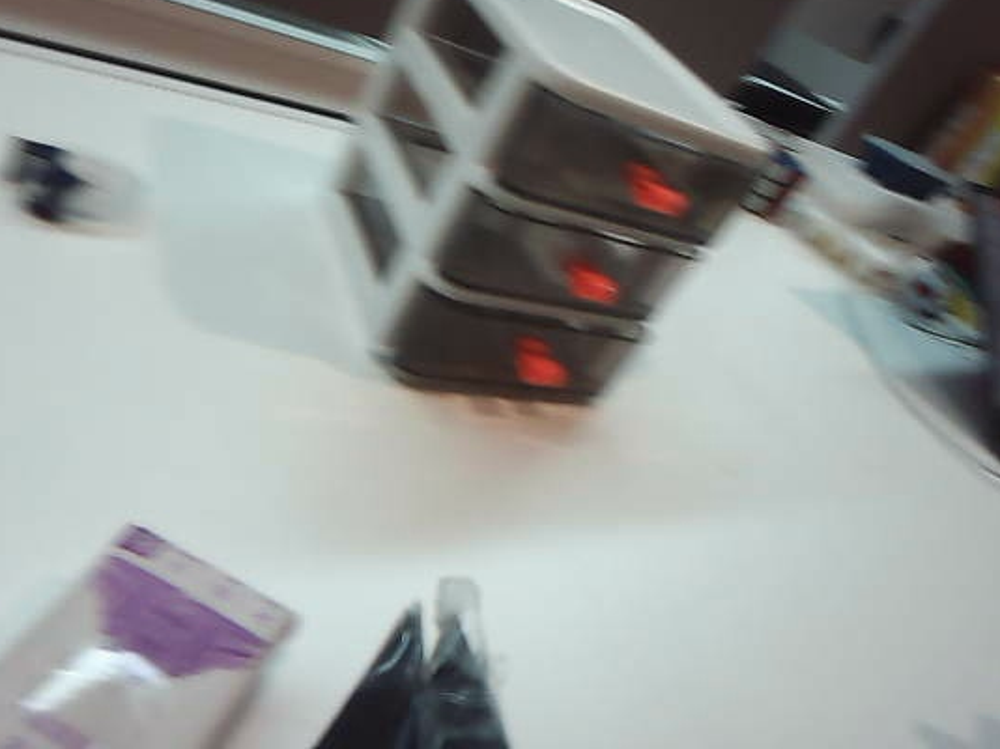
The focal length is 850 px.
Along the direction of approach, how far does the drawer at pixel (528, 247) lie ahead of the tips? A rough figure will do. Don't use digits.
Twenty-seven centimetres.
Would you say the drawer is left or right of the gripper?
Right.
